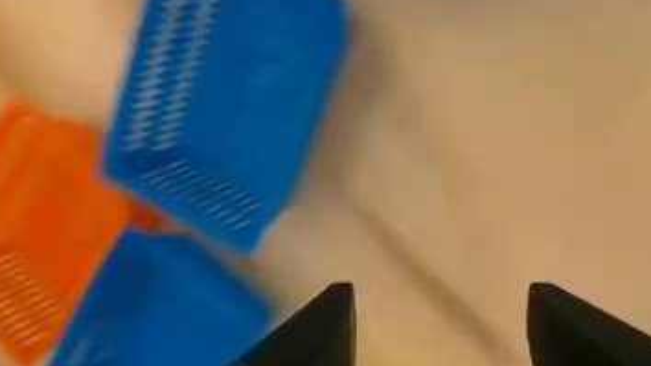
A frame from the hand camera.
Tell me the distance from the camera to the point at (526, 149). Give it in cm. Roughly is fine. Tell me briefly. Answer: Around 34 cm.
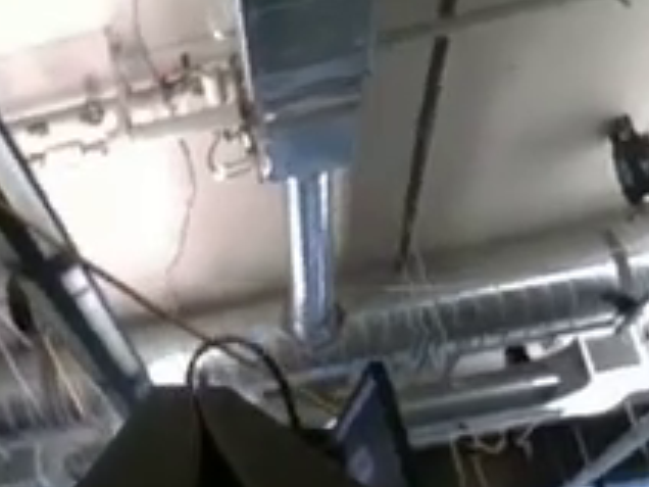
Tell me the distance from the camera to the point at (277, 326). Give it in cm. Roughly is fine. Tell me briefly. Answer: Around 494 cm.
